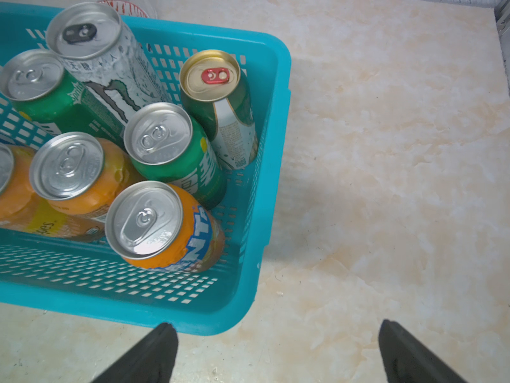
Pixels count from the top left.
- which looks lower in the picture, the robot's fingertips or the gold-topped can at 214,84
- The robot's fingertips
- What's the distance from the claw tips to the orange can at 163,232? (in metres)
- 0.103 metres
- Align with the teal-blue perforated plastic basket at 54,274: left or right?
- Left
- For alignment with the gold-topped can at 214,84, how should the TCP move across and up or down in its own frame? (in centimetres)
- 5.8 centimetres left; 9.0 centimetres up
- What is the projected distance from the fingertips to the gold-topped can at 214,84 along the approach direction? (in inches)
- 5.7 inches
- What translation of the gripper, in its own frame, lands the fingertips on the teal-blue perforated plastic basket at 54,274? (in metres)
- 0.192 metres left; 0.044 metres down; 0.073 metres forward
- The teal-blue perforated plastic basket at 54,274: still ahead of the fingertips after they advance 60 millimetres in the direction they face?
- Yes
